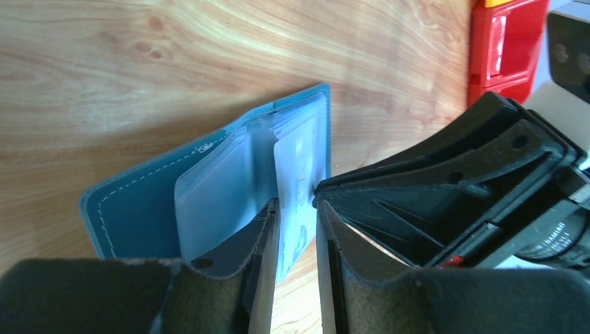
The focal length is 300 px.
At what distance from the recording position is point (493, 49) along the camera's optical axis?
44.0 centimetres

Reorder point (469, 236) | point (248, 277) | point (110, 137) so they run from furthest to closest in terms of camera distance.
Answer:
point (469, 236) → point (110, 137) → point (248, 277)

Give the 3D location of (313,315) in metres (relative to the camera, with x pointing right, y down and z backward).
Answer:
(0.011, 0.126, -0.260)

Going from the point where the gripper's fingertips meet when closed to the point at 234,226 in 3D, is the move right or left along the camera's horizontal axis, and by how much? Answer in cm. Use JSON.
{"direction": "left", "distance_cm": 3.0}

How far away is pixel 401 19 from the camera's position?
0.271m

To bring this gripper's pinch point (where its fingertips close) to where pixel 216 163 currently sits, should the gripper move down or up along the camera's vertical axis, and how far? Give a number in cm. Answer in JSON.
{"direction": "up", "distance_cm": 2.0}

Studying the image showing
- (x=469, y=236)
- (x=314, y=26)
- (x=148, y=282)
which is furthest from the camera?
(x=314, y=26)

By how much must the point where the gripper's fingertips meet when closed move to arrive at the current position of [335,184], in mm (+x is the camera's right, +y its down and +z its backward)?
(23, -9, -42)

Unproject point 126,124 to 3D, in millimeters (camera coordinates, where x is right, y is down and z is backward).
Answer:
(-66, -17, -115)

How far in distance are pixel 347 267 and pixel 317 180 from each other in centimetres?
12.8

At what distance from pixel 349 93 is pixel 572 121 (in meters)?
0.132

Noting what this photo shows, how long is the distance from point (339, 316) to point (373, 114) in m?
0.218

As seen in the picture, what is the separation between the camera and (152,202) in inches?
4.74

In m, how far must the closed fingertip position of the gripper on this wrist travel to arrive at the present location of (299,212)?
0.031

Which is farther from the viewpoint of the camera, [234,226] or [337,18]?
[337,18]

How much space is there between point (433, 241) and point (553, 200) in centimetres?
6.2

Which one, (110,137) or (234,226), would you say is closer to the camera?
(110,137)

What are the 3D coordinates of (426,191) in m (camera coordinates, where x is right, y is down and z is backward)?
(0.070, 0.012, -0.166)

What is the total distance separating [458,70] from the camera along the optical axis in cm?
44.7

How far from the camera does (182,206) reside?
110mm

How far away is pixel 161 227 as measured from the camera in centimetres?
12.4

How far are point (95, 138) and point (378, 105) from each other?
222mm

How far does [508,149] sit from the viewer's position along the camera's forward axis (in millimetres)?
142

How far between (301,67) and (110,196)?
0.410 ft

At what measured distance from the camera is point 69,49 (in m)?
0.097

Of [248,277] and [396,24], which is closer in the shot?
[248,277]

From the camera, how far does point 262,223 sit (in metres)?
0.109
